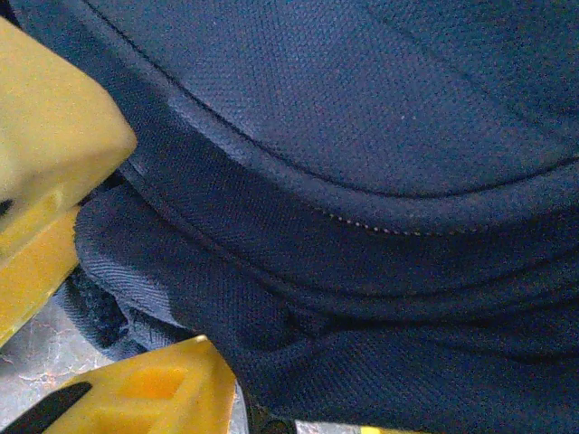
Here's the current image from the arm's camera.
Prompt: Work out whether the spot at pixel <84, 319> or the spot at pixel <255, 165> is the more distant one.
1: the spot at pixel <255, 165>
2: the spot at pixel <84, 319>
Response: 2

Prompt: Find the depth of the backpack located at <362, 299>.
1: 2.0 in
2: 2.9 in
3: 1.4 in
Response: 2

Prompt: What distance is the spot at pixel <365, 191> from the camera at?
1: 2.6 in
2: 0.5 in
3: 0.9 in
4: 1.5 in
Response: 1

